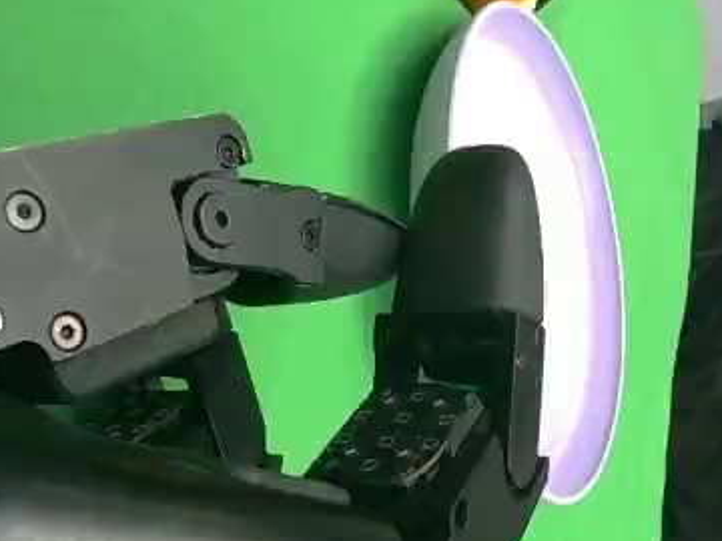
Checking: how far is the surface at (x=586, y=173) from my camera right now, in centimetres? Reply in plain English.
Answer: The camera depth at the surface at (x=586, y=173) is 40.9 cm.
Give the depth of the surface at (x=600, y=217) relative to the camera. Give it in centimetres. Reply in plain English.
Answer: The camera sees the surface at (x=600, y=217) at a depth of 41.7 cm.
Is a plate in the frame?
Answer: Yes
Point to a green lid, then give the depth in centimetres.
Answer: I'd need a view that shows the green lid, and this one doesn't.
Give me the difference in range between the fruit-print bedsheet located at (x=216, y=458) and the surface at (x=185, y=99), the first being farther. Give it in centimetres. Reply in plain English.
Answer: The camera can't see the fruit-print bedsheet from here.
